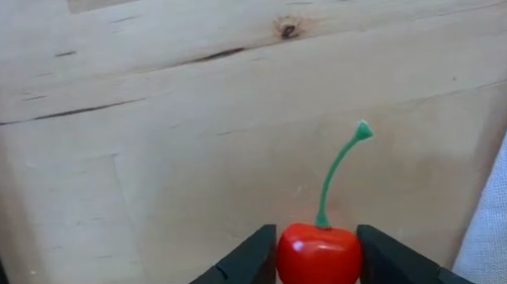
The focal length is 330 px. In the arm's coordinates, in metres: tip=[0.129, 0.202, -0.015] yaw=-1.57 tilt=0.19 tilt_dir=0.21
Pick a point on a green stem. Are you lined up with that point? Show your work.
Green stem: at (363, 134)
Spot straight below the gripper: (323, 243)
Offset right in the picture ≈ 0.013 m
Offset up in the picture ≈ 0.036 m
Picture right, in the arm's axes = (cos(yaw), sin(yaw)) = (cos(-1.57), sin(-1.57)) = (0.001, -1.000)
Picture up, in the arm's axes = (-sin(yaw), cos(yaw)) = (1.000, 0.001)
Move = offset right * picture right + offset up * picture up = 0.013 * (0.001, -1.000) + 0.036 * (1.000, 0.001) = (0.036, -0.013) m
Target = tip + move = (0.129, 0.202) + (0.036, -0.013) = (0.165, 0.189) m
Length of the move = sqrt(0.036^2 + (-0.013)^2) = 0.038 m
Lined up (within 0.02 m)? 0.038 >= 0.02, so no
